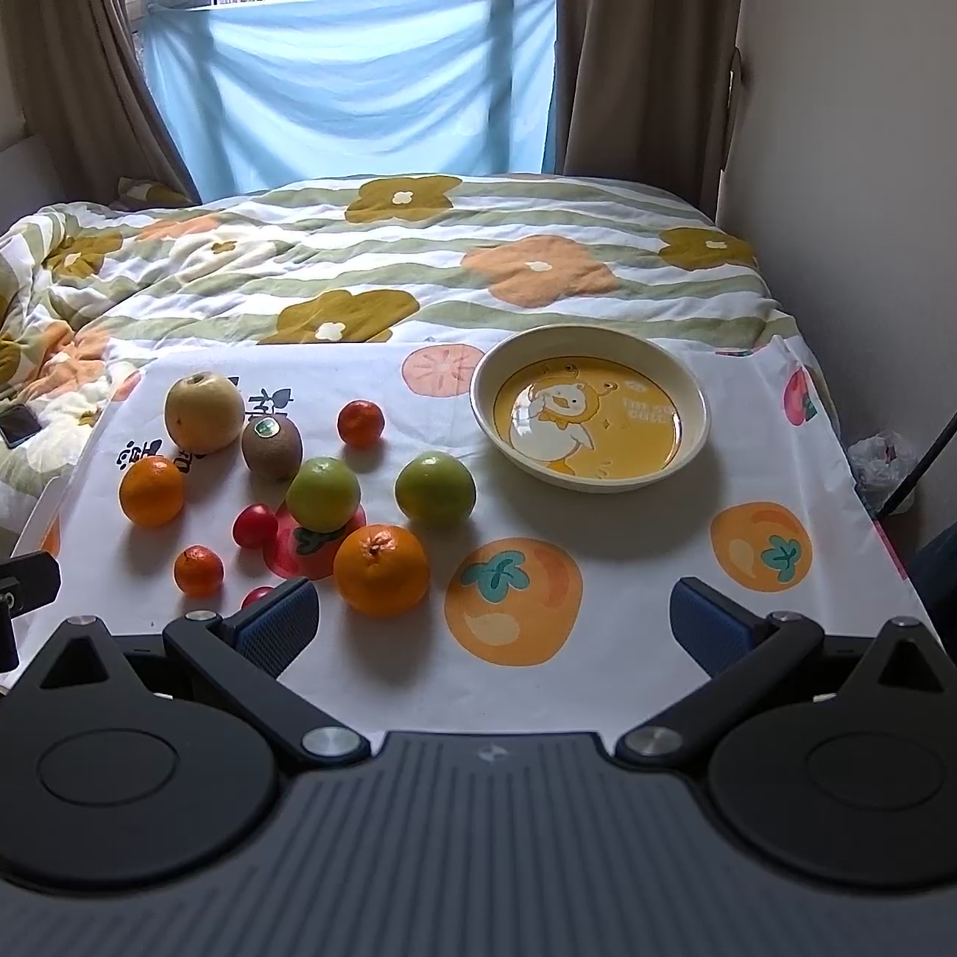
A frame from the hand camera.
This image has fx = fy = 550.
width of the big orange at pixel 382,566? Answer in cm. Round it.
Something like 6 cm.
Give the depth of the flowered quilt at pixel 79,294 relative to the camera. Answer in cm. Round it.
Roughly 94 cm.
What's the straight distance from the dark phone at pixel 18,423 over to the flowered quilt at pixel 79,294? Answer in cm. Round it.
It comes to 37 cm.
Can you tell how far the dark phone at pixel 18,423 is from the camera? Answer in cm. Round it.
73 cm from the camera.
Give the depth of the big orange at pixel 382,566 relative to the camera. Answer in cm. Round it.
32 cm or so.
